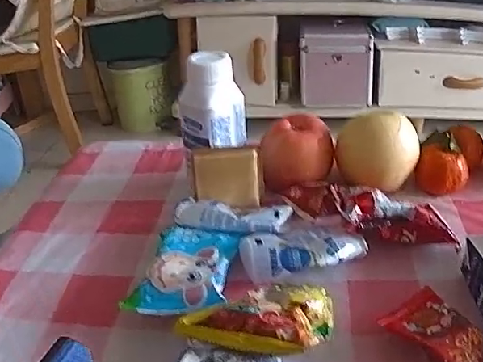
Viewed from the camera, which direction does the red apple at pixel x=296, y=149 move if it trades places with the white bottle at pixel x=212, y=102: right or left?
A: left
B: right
A
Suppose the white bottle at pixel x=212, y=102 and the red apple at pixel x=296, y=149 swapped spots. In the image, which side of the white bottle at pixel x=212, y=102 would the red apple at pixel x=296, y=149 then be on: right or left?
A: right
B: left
B
